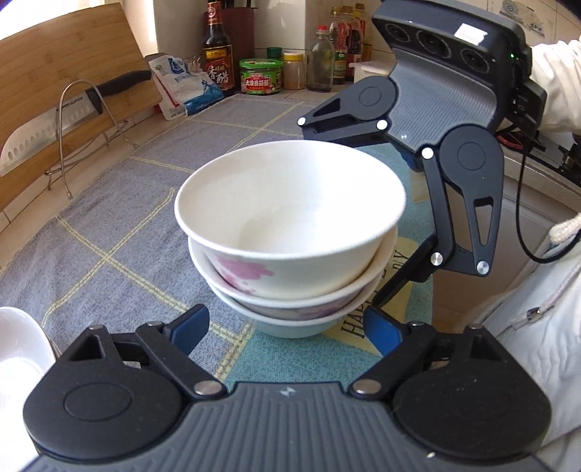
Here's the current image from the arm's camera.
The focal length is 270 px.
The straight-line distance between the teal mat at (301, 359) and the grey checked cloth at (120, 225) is 222 millimeters.
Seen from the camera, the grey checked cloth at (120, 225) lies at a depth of 243 millimeters.
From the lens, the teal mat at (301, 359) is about 158 millimeters away.
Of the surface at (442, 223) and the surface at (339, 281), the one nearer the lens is the surface at (339, 281).
